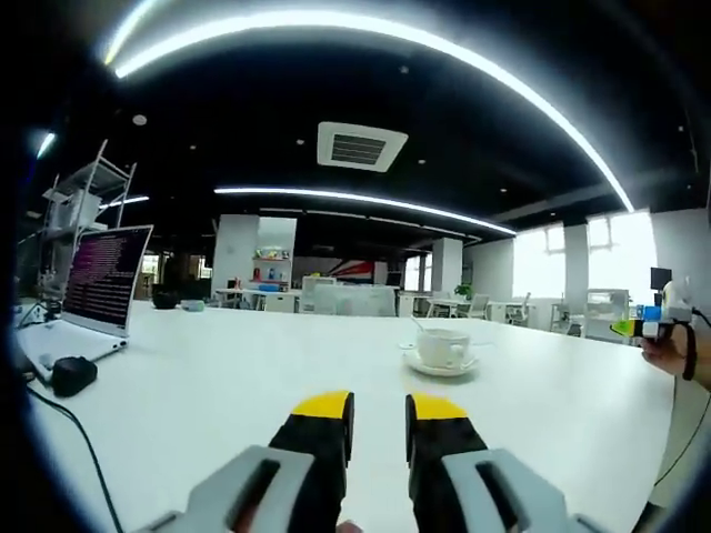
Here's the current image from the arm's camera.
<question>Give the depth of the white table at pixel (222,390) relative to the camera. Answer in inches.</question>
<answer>9in.</answer>
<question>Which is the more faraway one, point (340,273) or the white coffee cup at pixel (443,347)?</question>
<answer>Point (340,273).</answer>
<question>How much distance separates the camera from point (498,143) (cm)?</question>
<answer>206cm.</answer>
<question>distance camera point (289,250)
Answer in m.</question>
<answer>3.89m.</answer>
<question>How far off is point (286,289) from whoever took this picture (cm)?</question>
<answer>364cm.</answer>
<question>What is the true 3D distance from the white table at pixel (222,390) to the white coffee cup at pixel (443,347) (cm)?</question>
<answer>34cm.</answer>
